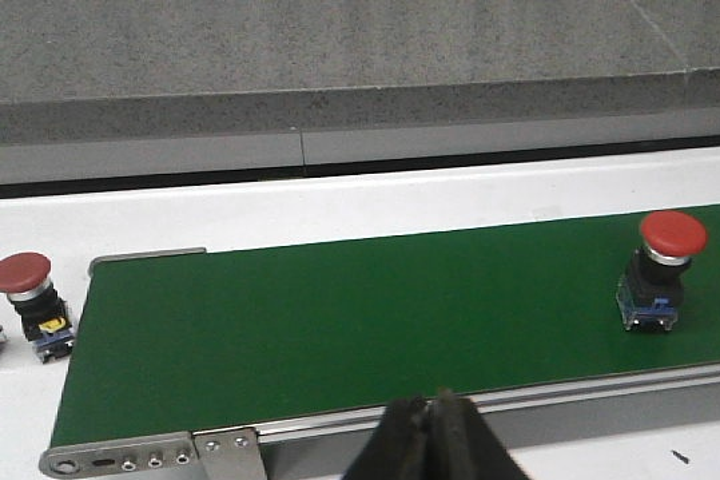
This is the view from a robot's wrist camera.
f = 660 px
**How wide do my fingers need to spread to hold the red button seen at (x=672, y=233) in cm?**
3.9

**what depth is the red button seen at (x=672, y=233) at
Use cm.**
39.8

